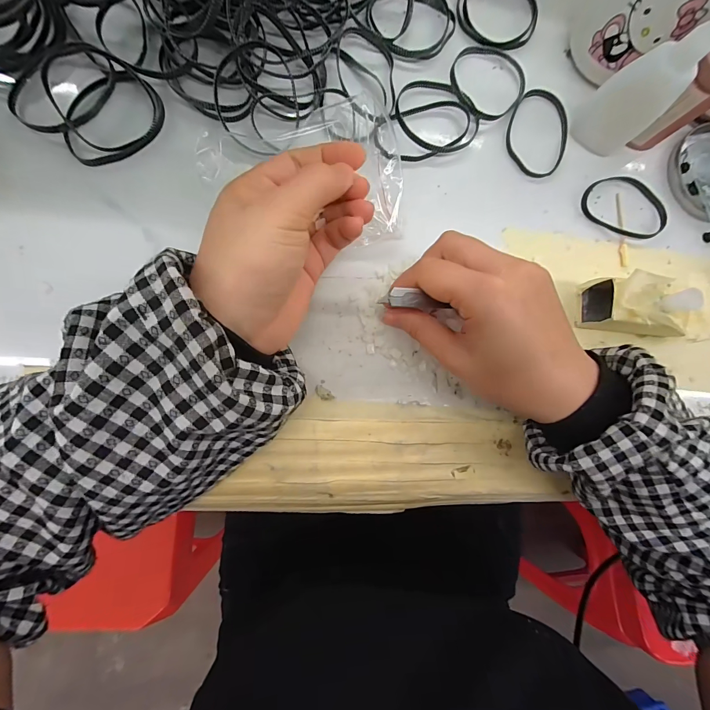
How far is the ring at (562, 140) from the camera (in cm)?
25.5
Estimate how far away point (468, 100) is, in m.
0.247
